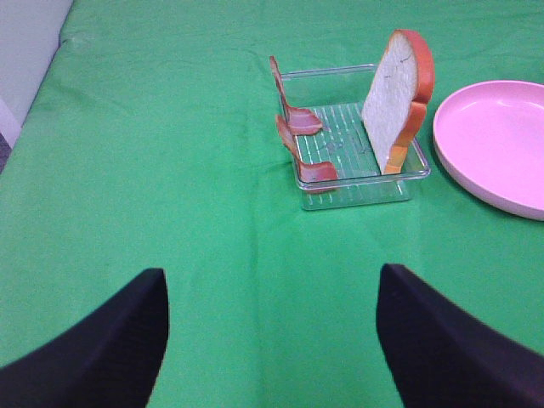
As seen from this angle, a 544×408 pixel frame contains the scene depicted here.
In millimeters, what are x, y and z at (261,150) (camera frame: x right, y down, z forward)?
(-11, -43, 508)

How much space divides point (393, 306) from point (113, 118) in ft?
1.707

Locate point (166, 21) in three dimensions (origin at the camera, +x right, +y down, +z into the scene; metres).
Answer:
(-0.177, -0.278, 0.716)

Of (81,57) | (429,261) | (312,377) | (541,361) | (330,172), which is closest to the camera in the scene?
(541,361)

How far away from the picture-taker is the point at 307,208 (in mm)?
445

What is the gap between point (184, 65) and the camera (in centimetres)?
63.1

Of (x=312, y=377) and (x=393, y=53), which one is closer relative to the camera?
(x=312, y=377)

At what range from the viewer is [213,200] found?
459 millimetres

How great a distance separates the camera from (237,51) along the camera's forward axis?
0.651 metres

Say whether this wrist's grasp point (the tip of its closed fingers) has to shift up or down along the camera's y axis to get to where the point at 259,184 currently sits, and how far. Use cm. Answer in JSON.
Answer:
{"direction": "up", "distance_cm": 3.2}

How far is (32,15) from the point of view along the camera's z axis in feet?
2.030

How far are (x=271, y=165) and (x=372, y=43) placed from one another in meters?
0.302

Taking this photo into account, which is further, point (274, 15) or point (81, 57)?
point (274, 15)

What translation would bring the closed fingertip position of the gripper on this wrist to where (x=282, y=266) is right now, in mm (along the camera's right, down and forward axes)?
(12, 46, 283)

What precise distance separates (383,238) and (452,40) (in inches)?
15.83

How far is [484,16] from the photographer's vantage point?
0.701m

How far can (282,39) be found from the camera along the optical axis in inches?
26.40

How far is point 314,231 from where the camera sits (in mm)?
429

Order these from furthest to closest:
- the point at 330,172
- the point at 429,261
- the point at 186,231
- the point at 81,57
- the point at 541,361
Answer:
the point at 81,57
the point at 330,172
the point at 186,231
the point at 429,261
the point at 541,361

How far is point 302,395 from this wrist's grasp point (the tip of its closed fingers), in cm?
24.9

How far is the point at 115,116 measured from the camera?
1.825ft

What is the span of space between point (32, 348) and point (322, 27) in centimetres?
59.2

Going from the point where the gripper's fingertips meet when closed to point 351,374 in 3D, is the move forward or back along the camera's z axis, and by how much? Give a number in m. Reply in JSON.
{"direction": "forward", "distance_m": 0.218}

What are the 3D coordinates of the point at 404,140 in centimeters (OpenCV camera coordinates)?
(13.6, -4.6, 42.7)

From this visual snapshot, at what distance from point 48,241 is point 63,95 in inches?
9.81

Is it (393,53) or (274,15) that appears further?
(274,15)

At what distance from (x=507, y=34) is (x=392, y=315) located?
706 millimetres
